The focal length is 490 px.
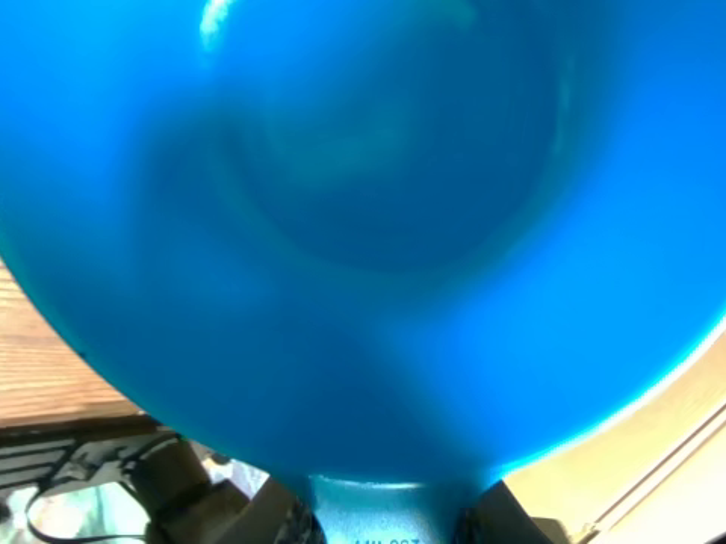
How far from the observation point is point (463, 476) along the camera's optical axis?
0.069 m

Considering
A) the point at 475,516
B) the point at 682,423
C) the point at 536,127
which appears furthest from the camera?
the point at 682,423

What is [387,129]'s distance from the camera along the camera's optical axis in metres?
0.089

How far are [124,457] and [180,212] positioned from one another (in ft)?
1.515

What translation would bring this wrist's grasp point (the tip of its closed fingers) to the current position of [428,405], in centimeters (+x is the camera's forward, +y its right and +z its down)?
(-1.9, 0.5, -1.3)

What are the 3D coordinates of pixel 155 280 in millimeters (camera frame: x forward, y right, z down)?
(75, -31, 1)

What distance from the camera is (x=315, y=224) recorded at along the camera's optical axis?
9.4cm

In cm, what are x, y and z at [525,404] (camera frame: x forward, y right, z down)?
(7.2, 2.4, 2.0)

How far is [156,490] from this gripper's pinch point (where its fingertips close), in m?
0.438

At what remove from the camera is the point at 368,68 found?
8.5 cm

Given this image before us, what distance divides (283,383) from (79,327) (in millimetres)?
29

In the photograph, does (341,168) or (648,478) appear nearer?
(341,168)

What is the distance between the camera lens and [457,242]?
9.1 cm

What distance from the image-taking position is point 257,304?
85mm

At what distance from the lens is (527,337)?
0.079 meters

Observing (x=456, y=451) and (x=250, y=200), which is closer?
(x=456, y=451)

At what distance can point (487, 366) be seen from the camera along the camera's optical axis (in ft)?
0.258

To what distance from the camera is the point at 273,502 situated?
0.064 metres

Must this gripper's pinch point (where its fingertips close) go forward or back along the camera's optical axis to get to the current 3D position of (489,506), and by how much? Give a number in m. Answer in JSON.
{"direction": "back", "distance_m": 0.034}

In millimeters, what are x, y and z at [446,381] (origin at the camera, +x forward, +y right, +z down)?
(79, 14, 18)

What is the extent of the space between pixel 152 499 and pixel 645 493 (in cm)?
69.4

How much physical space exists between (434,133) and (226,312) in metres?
0.047

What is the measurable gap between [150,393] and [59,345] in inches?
13.85

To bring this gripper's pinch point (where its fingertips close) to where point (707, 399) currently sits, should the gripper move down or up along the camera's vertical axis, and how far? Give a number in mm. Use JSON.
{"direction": "down", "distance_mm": 162}

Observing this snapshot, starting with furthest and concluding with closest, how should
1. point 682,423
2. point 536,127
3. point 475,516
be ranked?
1. point 682,423
2. point 536,127
3. point 475,516

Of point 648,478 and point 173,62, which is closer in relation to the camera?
point 173,62
